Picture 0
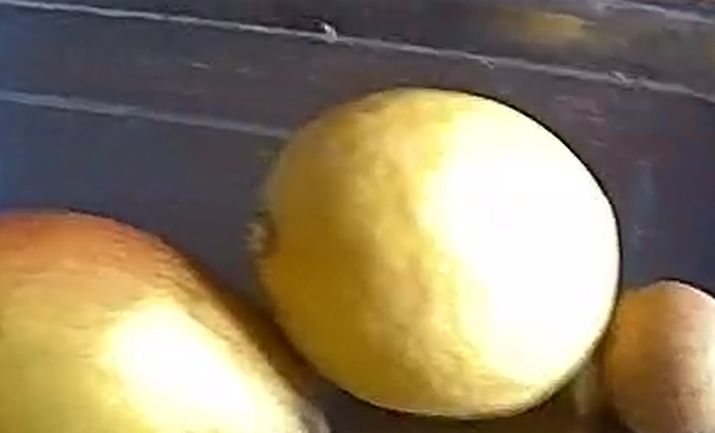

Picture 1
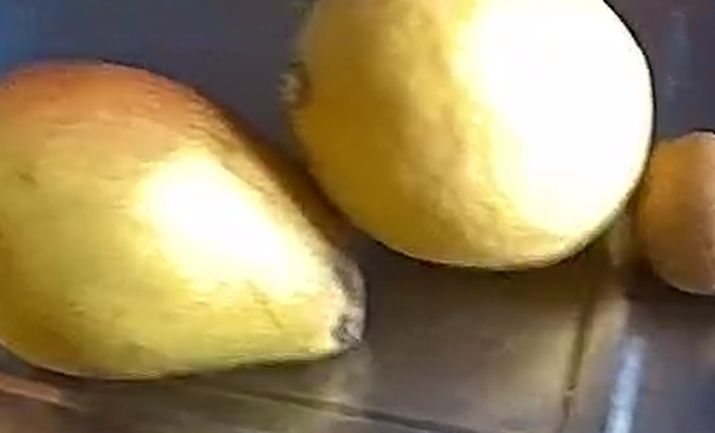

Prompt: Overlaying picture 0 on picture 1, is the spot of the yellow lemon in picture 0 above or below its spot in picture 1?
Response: below

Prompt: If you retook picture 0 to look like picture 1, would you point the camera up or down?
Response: down

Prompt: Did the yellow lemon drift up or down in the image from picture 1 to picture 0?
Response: down

